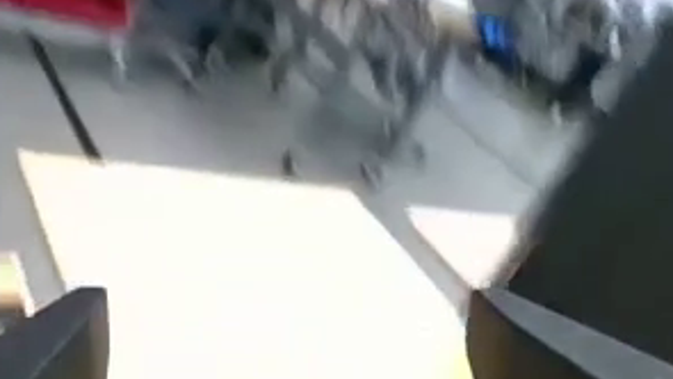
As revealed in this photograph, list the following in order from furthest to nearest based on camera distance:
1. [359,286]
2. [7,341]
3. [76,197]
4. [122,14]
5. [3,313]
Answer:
[122,14]
[359,286]
[76,197]
[3,313]
[7,341]

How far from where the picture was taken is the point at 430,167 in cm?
458.1

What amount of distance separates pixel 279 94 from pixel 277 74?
15.0 cm

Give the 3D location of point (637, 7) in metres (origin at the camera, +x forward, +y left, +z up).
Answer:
(6.583, -2.461, 1.513)

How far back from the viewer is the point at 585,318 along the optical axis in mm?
1302

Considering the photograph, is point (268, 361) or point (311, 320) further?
point (311, 320)

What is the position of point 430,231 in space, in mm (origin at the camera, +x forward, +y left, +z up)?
(1885, -221, -104)

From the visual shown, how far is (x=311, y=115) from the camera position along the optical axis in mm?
4478

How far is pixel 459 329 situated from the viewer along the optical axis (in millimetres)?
1337

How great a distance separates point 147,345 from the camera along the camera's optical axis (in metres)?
0.918

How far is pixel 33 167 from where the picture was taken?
114.3cm

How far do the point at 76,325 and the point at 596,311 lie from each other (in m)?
1.299

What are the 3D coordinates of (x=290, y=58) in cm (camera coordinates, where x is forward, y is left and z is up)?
(434.8, 28.2, 76.9)

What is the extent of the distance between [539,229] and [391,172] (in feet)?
9.330

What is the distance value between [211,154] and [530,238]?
7.561 feet

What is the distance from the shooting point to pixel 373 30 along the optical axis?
3664mm

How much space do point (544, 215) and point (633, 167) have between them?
0.580ft

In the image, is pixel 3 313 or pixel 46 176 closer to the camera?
pixel 3 313

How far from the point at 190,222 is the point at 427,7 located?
2.692 m

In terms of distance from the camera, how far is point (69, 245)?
1019 mm

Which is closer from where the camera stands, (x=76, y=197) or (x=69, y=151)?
(x=76, y=197)

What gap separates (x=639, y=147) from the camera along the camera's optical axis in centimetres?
127.6

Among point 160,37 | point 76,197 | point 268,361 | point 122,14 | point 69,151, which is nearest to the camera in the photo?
point 268,361
